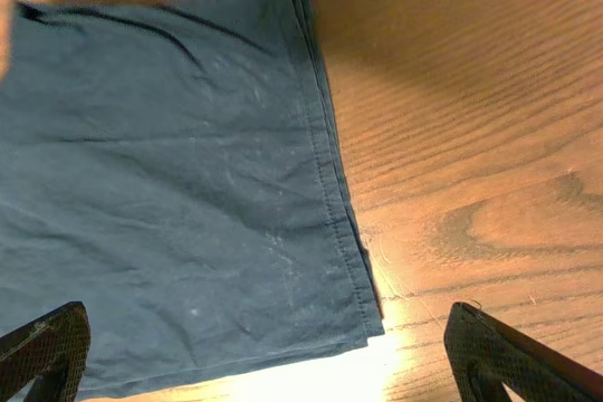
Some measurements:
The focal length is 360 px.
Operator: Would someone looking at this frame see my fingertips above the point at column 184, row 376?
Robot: yes
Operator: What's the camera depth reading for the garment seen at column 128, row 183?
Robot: ~297 mm
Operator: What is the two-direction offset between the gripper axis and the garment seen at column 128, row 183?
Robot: 114 mm to the left, 40 mm down
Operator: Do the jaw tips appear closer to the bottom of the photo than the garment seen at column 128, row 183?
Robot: yes
